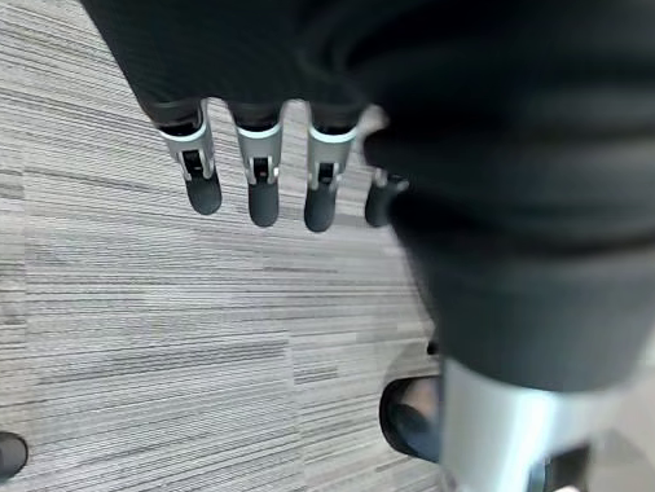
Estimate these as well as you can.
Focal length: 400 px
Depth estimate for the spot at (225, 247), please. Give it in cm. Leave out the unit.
68.7
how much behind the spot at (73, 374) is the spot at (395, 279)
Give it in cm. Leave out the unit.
40.0
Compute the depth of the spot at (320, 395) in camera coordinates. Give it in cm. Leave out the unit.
73.1
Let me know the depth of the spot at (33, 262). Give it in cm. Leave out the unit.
52.3
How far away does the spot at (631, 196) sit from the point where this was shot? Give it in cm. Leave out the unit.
4.5
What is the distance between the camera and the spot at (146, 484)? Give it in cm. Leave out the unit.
53.7
